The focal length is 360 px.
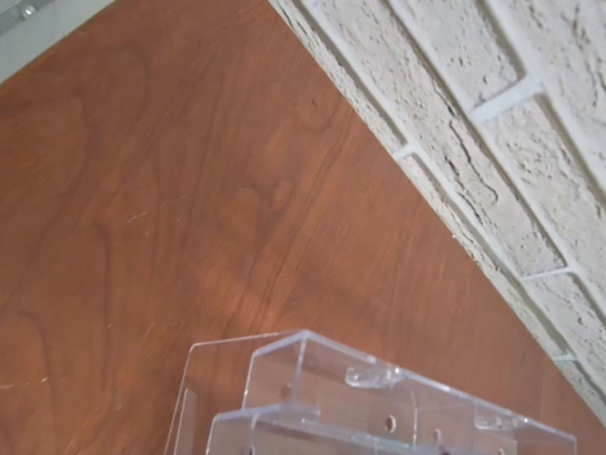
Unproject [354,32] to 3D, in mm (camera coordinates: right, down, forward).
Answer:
(36, -136, 301)

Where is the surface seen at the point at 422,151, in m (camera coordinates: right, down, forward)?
(0.101, -0.060, 0.346)

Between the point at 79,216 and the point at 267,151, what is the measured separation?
13.1cm

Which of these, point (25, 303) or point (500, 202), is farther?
point (500, 202)

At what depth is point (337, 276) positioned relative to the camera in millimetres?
270

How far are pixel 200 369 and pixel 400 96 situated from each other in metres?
0.254

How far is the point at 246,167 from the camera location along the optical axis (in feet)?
0.799

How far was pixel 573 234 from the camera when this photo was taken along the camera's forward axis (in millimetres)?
352

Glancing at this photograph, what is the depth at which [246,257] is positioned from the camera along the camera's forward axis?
0.224m

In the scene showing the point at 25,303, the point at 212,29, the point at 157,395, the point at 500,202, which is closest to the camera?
the point at 25,303

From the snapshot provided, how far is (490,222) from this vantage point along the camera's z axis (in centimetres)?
37.1

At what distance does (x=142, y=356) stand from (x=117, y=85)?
14.1 centimetres

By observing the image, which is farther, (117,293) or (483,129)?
(483,129)

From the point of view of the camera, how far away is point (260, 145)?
0.257 metres

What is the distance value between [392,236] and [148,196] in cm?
20.7

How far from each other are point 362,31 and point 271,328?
0.720 feet

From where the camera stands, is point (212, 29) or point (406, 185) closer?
point (212, 29)

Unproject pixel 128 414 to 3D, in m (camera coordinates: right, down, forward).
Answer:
(-0.085, 0.084, 0.158)

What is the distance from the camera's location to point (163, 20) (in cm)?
23.4

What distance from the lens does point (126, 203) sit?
0.187 metres

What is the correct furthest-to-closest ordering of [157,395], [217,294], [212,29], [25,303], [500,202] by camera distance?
[500,202] → [212,29] → [217,294] → [157,395] → [25,303]

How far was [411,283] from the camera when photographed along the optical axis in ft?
1.061

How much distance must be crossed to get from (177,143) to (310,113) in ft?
0.393
